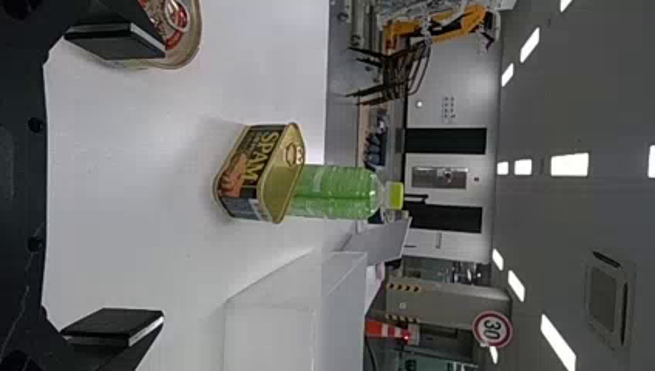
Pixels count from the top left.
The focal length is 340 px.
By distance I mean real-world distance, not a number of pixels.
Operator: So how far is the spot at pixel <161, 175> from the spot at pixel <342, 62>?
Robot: Roughly 3.71 m.
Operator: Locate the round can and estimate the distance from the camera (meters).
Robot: <184, 39>, 0.21 m
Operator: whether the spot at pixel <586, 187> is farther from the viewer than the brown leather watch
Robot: I can't see the brown leather watch here.
